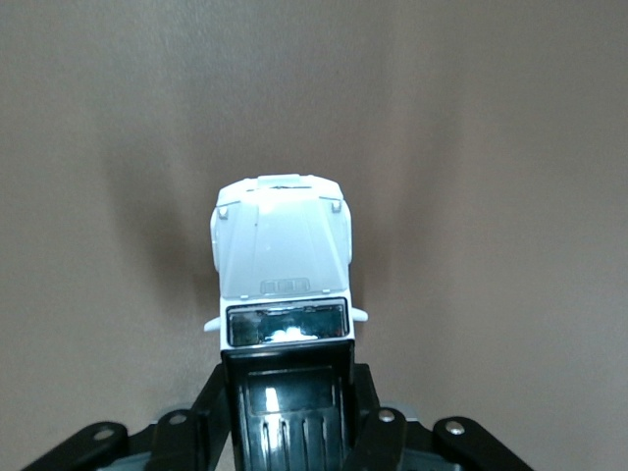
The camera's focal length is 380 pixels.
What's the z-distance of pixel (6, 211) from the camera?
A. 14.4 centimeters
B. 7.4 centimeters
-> A.
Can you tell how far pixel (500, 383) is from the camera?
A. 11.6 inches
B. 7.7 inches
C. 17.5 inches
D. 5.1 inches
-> B.
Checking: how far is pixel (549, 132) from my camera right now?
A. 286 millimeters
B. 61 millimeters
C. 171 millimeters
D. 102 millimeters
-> C.
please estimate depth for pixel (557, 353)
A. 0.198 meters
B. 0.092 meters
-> A.
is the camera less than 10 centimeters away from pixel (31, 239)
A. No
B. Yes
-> A.
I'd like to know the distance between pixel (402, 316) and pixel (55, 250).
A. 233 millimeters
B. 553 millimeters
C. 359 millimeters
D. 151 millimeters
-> D.
